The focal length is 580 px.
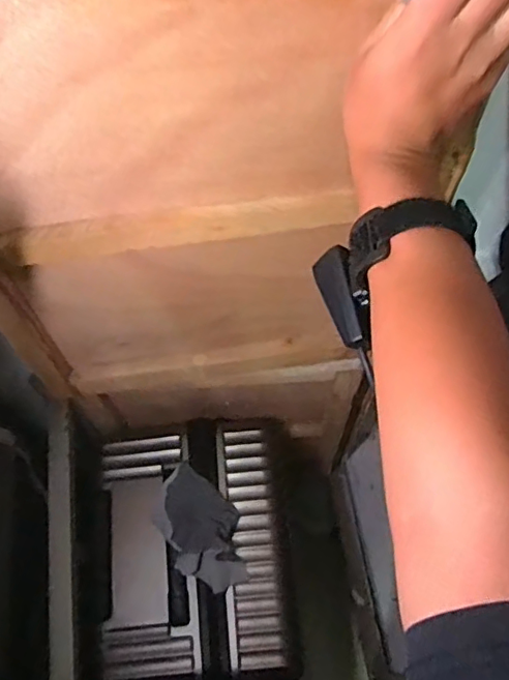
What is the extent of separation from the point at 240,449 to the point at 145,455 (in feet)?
0.47

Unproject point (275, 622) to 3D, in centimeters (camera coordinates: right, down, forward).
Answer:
(2.8, 38.2, 76.3)

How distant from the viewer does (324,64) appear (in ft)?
1.30

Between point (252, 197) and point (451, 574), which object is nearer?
point (451, 574)

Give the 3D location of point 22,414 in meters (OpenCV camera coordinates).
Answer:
(-0.373, 0.120, 0.909)

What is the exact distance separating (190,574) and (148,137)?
0.58 metres

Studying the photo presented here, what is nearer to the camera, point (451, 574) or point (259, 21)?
point (451, 574)

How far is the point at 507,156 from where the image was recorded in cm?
57.3

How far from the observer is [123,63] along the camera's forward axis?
0.38 m

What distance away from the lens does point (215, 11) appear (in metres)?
0.35

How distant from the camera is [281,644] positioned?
0.75m

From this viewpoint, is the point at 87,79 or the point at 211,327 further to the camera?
the point at 211,327

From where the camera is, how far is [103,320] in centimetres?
63.3

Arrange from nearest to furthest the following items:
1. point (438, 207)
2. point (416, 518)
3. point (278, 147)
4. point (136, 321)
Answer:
point (416, 518) → point (438, 207) → point (278, 147) → point (136, 321)

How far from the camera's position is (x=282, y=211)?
0.51m

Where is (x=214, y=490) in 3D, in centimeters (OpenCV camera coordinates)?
(-5.9, 22.1, 83.4)

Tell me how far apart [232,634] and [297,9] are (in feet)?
2.32

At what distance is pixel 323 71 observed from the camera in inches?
15.81

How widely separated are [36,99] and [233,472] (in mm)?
598

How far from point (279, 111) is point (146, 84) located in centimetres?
9.7

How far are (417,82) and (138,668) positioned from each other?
73.8 centimetres

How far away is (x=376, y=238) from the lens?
33.7 centimetres

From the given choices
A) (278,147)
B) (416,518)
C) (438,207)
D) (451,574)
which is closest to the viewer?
(451,574)
